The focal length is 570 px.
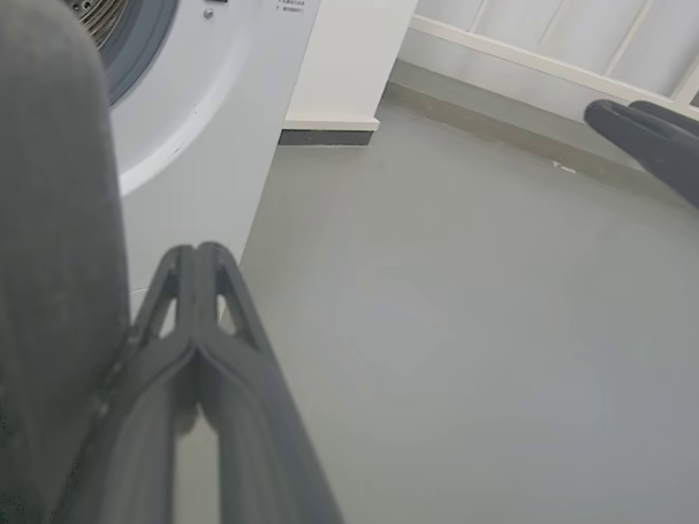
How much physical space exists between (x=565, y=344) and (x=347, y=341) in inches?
16.00

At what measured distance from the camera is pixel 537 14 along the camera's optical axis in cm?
176.4

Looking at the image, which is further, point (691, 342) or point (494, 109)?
point (494, 109)

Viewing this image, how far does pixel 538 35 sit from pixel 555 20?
2.35 inches

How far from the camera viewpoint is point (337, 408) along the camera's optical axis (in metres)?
0.782

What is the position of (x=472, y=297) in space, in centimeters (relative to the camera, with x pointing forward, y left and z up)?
(108.9, -21.2, -6.3)

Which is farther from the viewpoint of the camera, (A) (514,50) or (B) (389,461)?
(A) (514,50)

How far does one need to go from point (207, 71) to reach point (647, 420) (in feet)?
2.806

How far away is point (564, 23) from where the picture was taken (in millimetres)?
1762

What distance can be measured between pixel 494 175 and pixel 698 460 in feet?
2.642

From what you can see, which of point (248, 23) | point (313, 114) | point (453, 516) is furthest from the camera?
point (313, 114)

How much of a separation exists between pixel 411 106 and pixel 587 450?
3.822 feet

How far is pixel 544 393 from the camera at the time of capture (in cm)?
95.2

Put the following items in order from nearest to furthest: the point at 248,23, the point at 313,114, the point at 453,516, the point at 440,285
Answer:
the point at 248,23
the point at 453,516
the point at 440,285
the point at 313,114

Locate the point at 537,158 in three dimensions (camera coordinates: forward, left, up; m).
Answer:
(1.733, -0.520, 0.297)

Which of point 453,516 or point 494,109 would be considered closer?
point 453,516

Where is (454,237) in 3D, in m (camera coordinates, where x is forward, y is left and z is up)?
(1.237, -0.208, 0.051)

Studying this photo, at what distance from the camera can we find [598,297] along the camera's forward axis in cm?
122.7

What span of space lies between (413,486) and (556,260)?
0.719 metres

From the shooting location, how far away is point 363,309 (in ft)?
3.165

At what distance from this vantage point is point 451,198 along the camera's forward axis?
1380 millimetres

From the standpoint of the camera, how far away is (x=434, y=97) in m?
1.829

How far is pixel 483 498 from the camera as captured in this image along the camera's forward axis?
2.490ft
